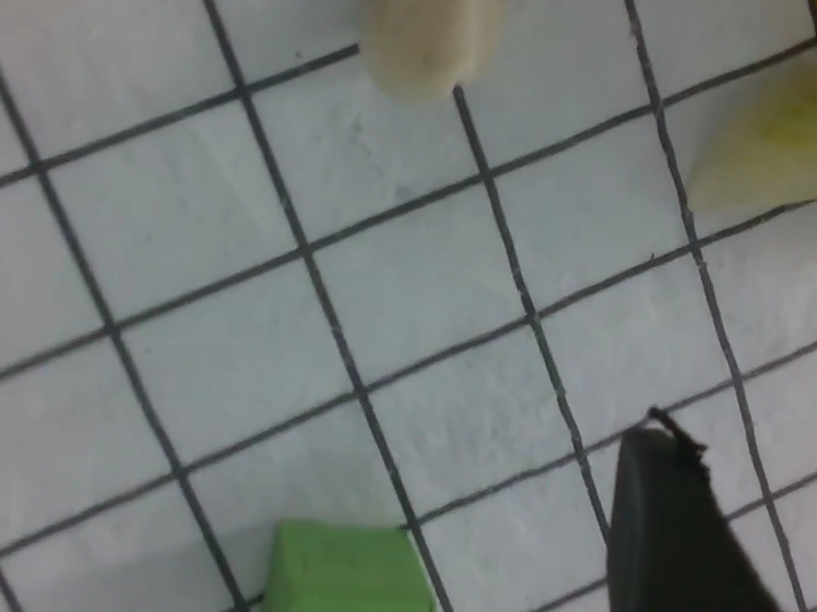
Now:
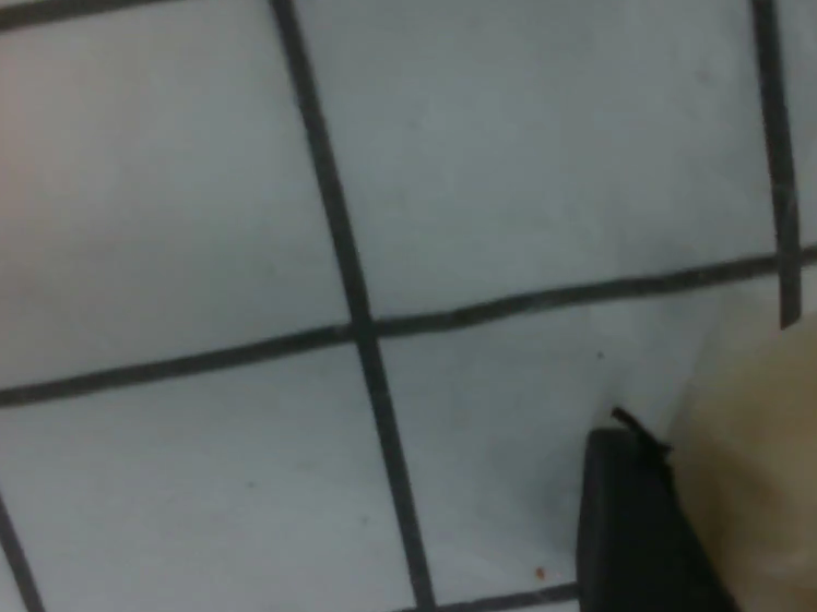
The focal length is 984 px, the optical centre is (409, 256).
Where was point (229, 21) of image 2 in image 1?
out of view
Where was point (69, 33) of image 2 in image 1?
out of view
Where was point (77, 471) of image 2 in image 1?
[41, 44]
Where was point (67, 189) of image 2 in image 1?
out of view
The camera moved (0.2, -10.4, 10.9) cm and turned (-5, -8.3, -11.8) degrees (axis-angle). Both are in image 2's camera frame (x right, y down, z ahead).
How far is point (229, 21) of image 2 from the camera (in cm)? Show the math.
Match in image 1: out of view, so can't triangulate
Depth ≈ 10.1 cm
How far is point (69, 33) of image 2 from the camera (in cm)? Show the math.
Match in image 1: out of view, so can't triangulate
Depth ≈ 10.1 cm
